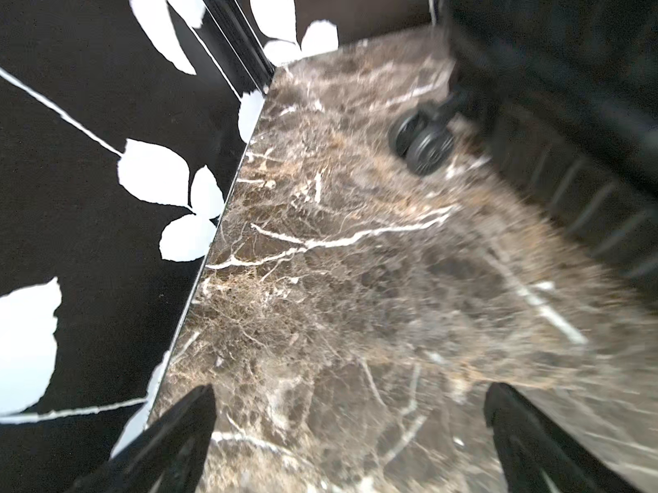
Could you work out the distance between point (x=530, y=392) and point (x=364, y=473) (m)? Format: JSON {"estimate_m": 0.131}
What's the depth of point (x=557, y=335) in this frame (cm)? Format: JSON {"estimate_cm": 19.3}
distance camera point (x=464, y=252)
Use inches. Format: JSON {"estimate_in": 9.5}
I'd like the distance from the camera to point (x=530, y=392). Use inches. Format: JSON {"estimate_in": 7.4}
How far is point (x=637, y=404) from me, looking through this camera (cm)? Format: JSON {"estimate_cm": 16.4}
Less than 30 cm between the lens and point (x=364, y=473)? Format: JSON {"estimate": true}
